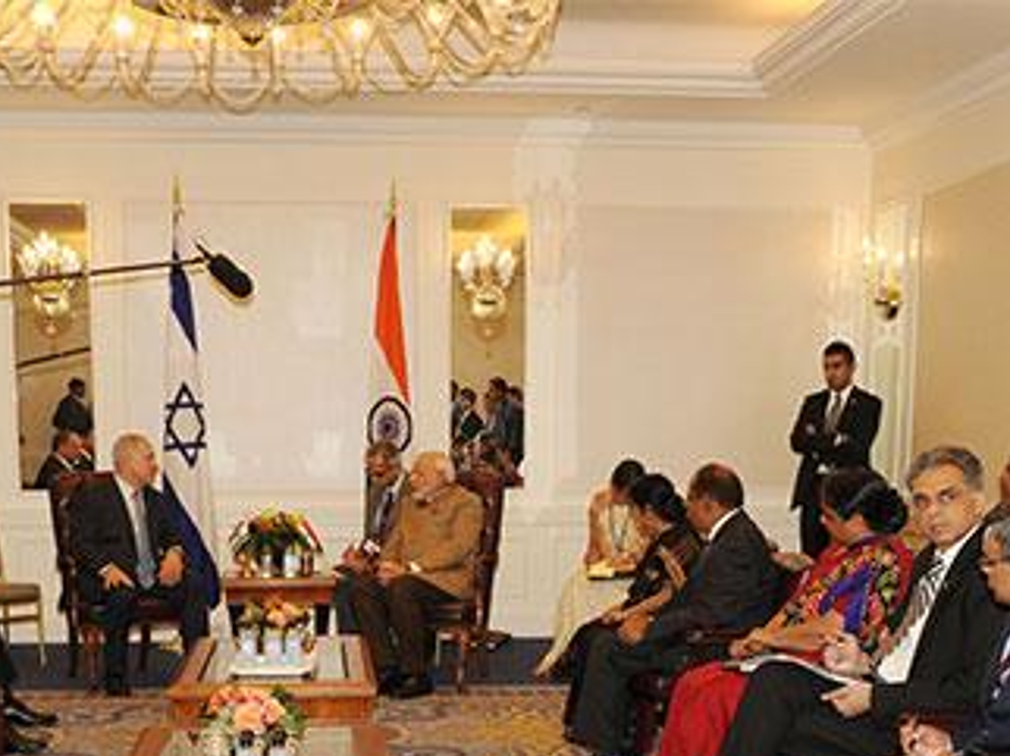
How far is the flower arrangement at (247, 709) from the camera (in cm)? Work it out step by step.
Endpoints: (202, 711), (305, 716)
True span ≈ 28.9 cm
Span in the image = √((305 − 202)² + (716 − 711)²) = 103 px
Focal length ≈ 1250 px
Distance from the camera = focal length × true span / span in the image = 1250 × 28.9 / 103 = 350.7 cm
